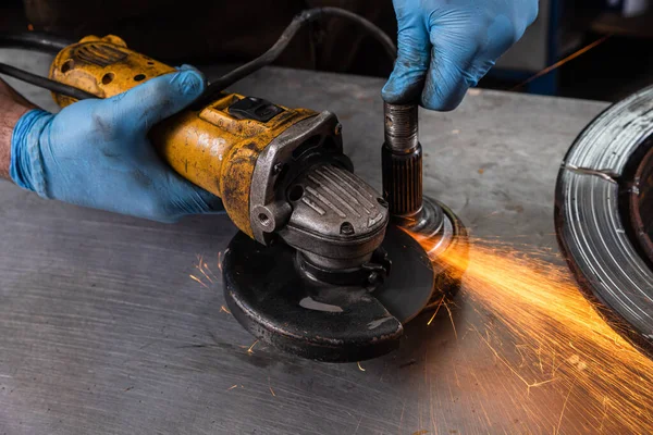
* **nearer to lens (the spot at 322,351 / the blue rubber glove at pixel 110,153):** the spot at 322,351
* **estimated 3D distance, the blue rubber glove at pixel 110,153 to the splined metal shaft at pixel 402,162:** 208 mm
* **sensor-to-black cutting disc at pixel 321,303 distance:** 602 mm
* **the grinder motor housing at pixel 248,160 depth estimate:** 585 mm
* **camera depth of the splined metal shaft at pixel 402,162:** 641 mm
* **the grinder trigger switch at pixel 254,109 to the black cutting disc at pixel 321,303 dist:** 135 mm
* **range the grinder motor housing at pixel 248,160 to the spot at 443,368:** 182 mm
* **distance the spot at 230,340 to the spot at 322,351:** 84 mm
